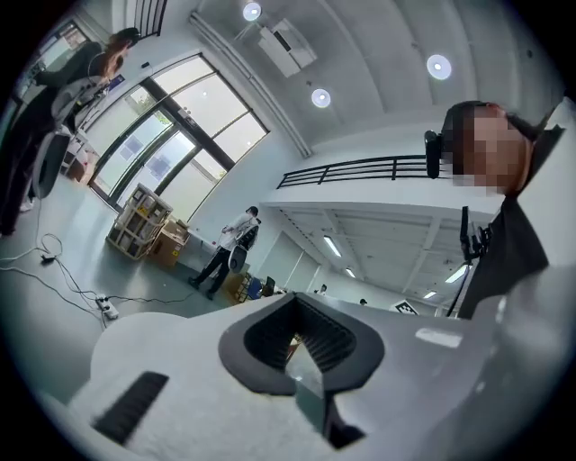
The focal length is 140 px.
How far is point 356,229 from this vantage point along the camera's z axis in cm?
295.4

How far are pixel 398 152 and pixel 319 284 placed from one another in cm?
627.0

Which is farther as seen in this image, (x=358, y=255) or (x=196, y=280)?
(x=358, y=255)

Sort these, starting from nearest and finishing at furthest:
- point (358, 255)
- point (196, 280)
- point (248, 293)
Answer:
point (196, 280)
point (248, 293)
point (358, 255)

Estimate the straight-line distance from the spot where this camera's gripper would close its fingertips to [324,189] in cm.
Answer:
263.4

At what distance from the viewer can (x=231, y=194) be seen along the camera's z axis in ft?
10.921

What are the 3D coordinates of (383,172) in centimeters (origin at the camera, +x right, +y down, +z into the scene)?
(165.5, -98.7, 208.7)

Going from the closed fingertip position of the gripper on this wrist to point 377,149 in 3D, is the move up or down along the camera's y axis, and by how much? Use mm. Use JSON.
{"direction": "up", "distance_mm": 1747}

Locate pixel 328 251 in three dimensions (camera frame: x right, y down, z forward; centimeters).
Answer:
(147.3, 100.4, 540.1)

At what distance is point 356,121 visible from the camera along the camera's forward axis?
2982 millimetres

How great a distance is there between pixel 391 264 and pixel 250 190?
454.2 cm

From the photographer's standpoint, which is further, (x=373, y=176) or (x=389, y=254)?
(x=389, y=254)

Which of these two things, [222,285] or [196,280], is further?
[222,285]

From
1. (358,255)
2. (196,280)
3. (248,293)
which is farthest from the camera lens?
(358,255)

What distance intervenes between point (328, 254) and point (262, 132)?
17.371ft

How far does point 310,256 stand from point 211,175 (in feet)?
15.839

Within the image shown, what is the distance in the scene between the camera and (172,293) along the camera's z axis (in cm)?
130.6

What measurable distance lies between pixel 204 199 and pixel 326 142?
3753mm

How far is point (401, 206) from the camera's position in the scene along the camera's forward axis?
1.502 metres

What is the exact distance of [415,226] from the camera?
1.924 meters

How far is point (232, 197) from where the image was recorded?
334.8 cm

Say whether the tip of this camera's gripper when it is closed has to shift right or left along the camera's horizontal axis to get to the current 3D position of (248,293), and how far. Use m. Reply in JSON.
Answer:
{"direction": "left", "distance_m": 1.005}

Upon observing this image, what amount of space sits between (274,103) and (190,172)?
2.812m

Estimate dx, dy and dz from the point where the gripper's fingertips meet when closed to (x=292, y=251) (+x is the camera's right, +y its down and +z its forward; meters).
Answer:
(-0.003, 0.885, 5.023)

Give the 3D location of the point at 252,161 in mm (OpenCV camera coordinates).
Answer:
(-1134, -1886, 3614)

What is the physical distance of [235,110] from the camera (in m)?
3.119

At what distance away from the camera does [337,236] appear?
3506 mm
